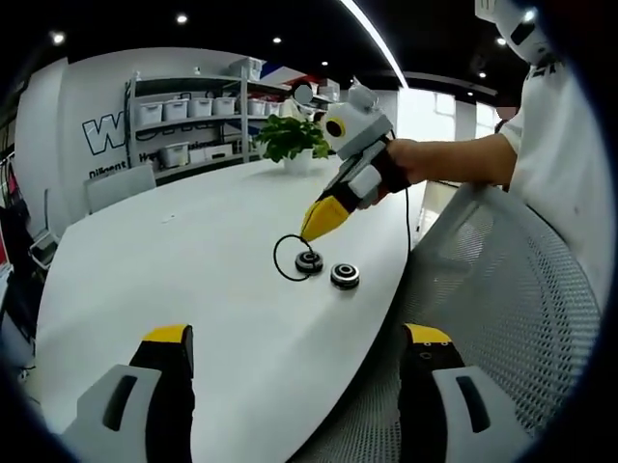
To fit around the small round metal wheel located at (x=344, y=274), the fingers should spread 4.1 centimetres.
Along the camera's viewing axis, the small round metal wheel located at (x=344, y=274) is 28.2 centimetres out.
